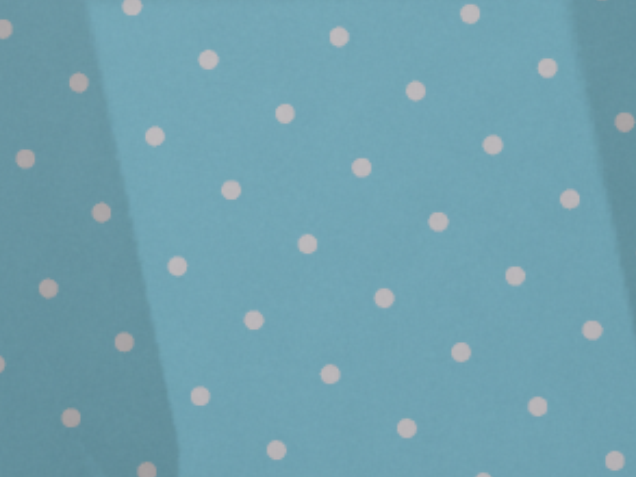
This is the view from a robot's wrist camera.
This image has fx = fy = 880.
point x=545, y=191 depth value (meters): 0.125
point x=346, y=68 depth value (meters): 0.125
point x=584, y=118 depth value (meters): 0.124
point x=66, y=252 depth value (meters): 0.130
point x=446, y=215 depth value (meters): 0.126
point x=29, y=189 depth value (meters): 0.129
